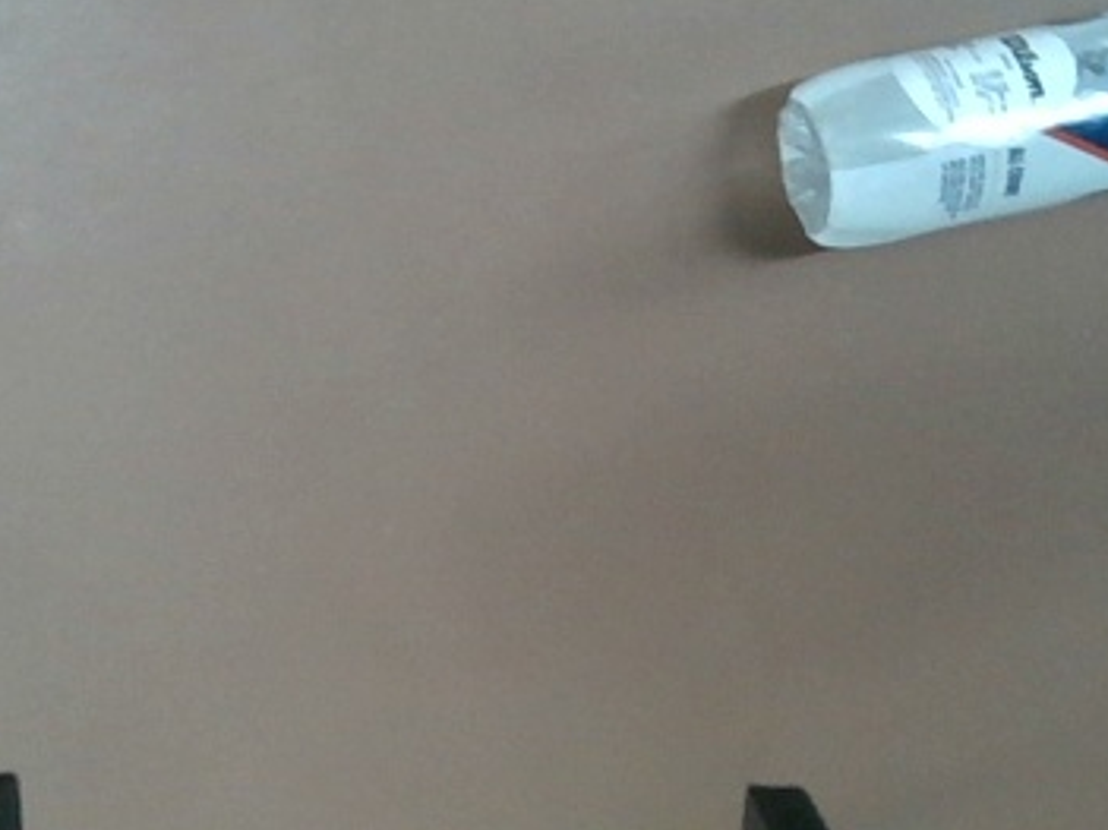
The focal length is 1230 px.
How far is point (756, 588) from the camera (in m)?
0.60
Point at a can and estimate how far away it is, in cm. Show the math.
Location: (1030, 118)
Edges: (1051, 25), (1087, 195)
Span in pixels = sqrt((1087 - 1051)^2 + (195 - 25)^2) = 174 px
True span ≈ 7.0 cm
Distance = focal length * true span / span in pixels = 1230 * 7.0 / 174 = 49.5 cm
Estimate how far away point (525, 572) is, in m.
0.59
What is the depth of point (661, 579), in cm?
59.9
